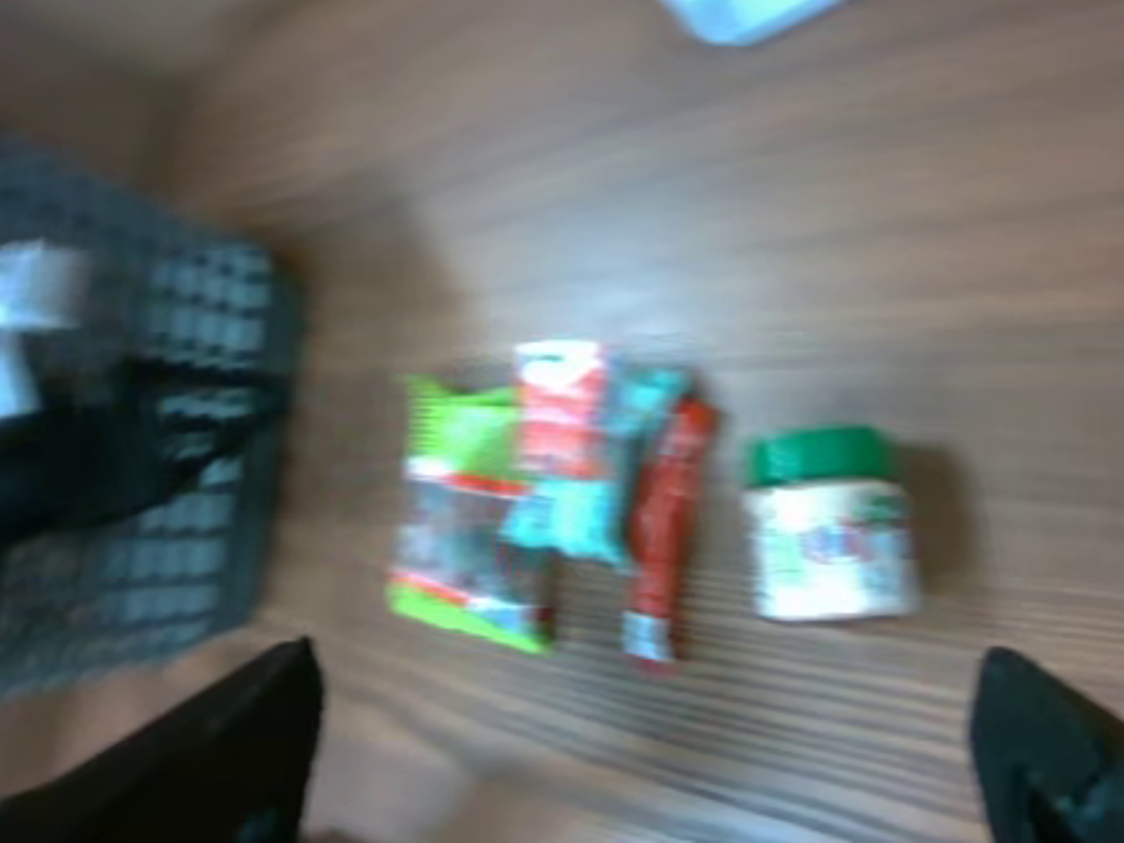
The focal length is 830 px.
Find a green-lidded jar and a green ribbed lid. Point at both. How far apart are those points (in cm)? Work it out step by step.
Green-lidded jar: at (826, 501), depth ≈ 35.6 cm
Green ribbed lid: at (839, 450), depth ≈ 36.1 cm
Difference in the image plane ≈ 2.3 cm
Depth difference = 36.1 − 35.6 = 0.5 cm
Total distance = √(difference in the image plane² + depth difference²) = √(2.3² + 0.5²) = 2.4 cm
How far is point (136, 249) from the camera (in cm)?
60.1
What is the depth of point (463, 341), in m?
0.60
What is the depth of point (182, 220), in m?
0.63
